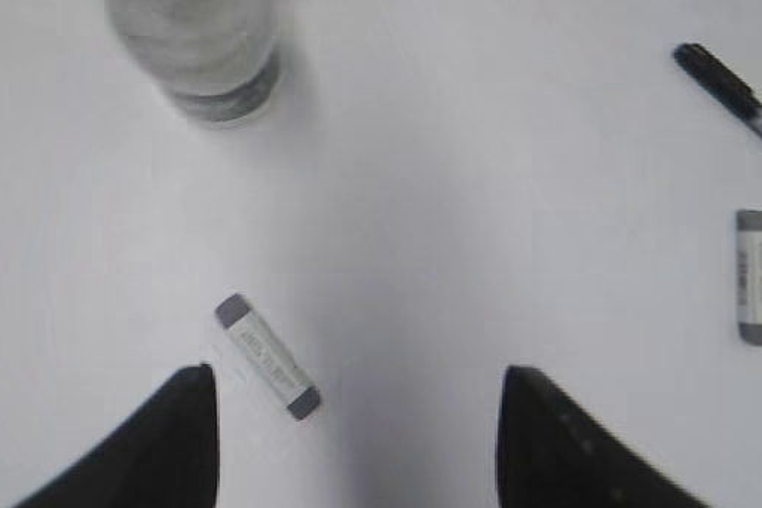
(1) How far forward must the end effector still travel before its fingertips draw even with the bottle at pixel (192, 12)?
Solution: The approach depth from the fingertips to the bottle at pixel (192, 12) is about 13.3 centimetres.
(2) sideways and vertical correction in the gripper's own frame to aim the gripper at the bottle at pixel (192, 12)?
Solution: Aligning the claw with the bottle at pixel (192, 12) in the gripper frame takes 4.9 centimetres left and 5.2 centimetres up.
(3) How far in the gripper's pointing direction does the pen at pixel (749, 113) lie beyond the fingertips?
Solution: The approach depth from the fingertips to the pen at pixel (749, 113) is about 25.8 centimetres.
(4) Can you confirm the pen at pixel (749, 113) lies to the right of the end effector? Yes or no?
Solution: yes
